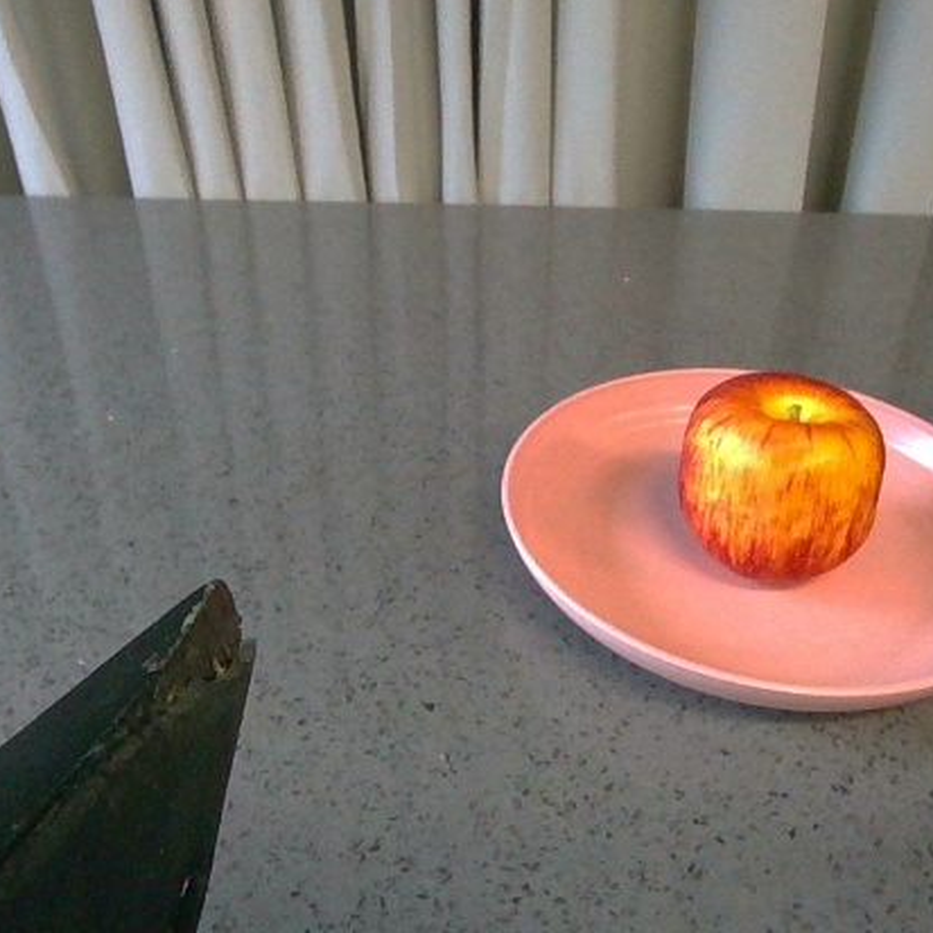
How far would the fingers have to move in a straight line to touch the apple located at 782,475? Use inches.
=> About 8 in
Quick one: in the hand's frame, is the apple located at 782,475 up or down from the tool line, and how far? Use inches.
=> 4 in down
